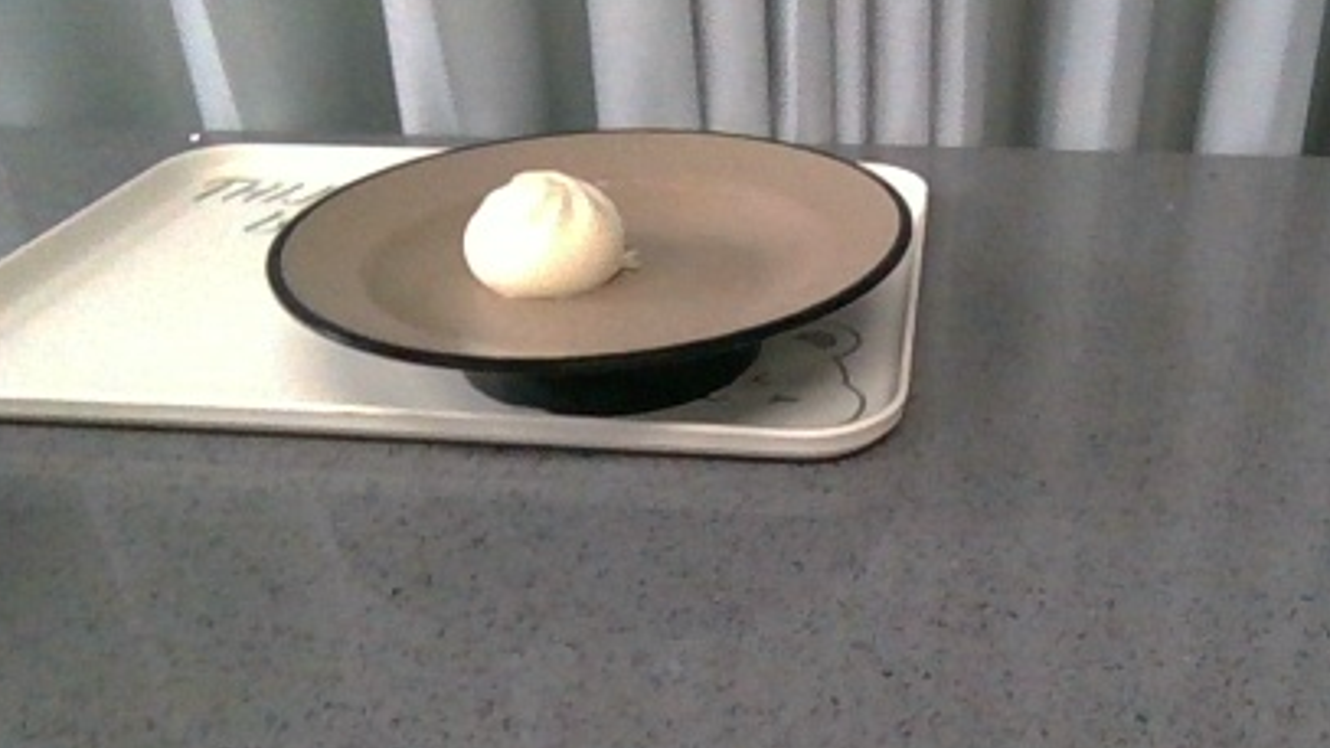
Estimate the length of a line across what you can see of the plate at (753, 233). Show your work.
True span ≈ 21.8 cm
Edges: (269, 278), (911, 229)
Span in the image = √((911 - 269)² + (278 - 229)²) = 644 px
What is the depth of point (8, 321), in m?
0.511
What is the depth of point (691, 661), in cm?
34.2
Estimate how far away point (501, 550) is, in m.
0.386
